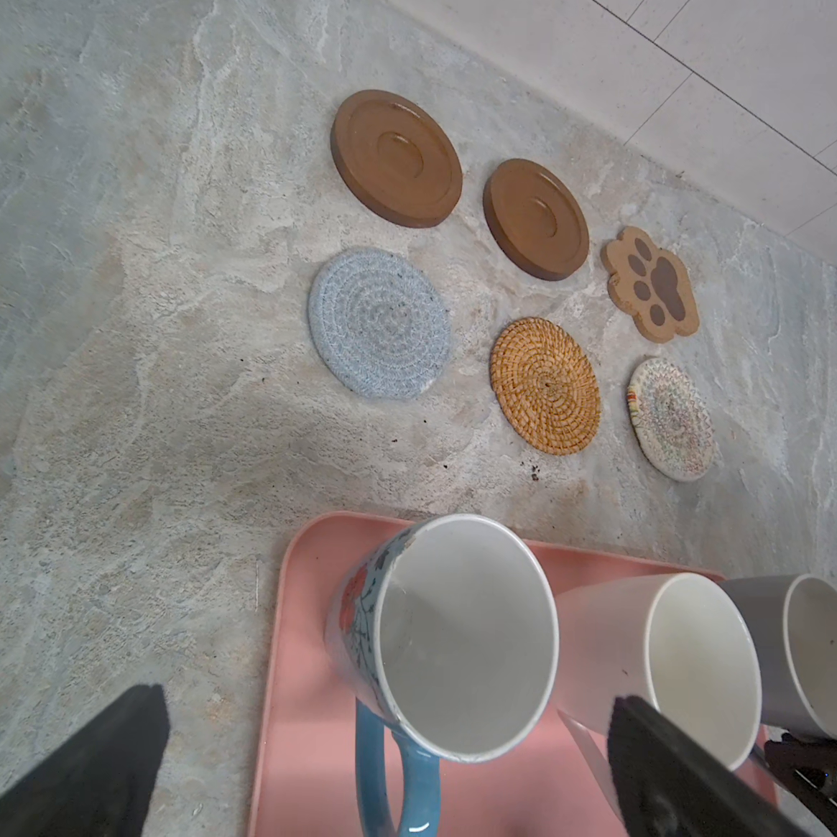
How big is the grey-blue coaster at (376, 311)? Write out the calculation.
Actual size ≈ 10.3 cm
Edge pixels: (323, 269), (434, 380)
Apparent size = sqrt((434 - 323)^2 + (380 - 269)^2) = 157 px
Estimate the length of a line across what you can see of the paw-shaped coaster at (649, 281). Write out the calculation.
Actual size ≈ 12.0 cm
Edge pixels: (611, 242), (693, 333)
Apparent size = sqrt((693 - 611)^2 + (333 - 242)^2) = 122 px
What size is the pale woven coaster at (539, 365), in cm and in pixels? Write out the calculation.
Actual size ≈ 10.7 cm
Edge pixels: (518, 320), (574, 452)
Apparent size = sqrt((574 - 518)^2 + (452 - 320)^2) = 143 px
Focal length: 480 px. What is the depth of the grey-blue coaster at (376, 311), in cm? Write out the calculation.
Depth = focal length * actual size / apparent size = 480 * 10.3 / 157 = 31.5 cm
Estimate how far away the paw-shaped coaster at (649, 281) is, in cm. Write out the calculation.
Depth = focal length * actual size / apparent size = 480 * 12.0 / 122 = 47.2 cm
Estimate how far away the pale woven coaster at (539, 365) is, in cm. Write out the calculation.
Depth = focal length * actual size / apparent size = 480 * 10.7 / 143 = 35.9 cm
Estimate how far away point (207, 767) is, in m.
0.226
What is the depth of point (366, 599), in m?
0.178
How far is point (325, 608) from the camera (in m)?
0.266
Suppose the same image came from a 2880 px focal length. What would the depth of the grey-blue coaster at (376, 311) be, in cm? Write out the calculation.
Depth = focal length * actual size / apparent size = 2880 * 10.3 / 157 = 188.9 cm
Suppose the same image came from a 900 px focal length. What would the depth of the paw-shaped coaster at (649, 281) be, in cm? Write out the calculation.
Depth = focal length * actual size / apparent size = 900 * 12.0 / 122 = 88.5 cm
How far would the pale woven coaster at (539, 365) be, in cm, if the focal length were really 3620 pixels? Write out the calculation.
Depth = focal length * actual size / apparent size = 3620 * 10.7 / 143 = 270.9 cm
